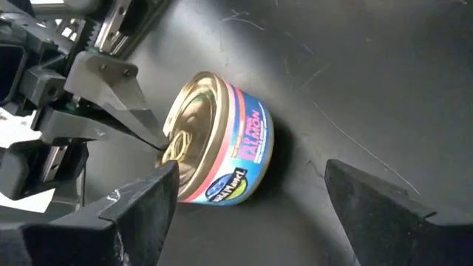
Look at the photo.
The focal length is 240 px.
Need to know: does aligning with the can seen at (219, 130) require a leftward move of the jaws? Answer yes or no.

Yes

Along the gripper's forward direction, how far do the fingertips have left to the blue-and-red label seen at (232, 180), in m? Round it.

The blue-and-red label seen at (232, 180): 0.03m.

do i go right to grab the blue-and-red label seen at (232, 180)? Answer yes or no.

No

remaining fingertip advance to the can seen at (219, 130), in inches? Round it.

1in in the pointing direction.

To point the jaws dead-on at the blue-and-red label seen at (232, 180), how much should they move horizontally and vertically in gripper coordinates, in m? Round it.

The gripper should go 0.01m to the left and 0.02m down.

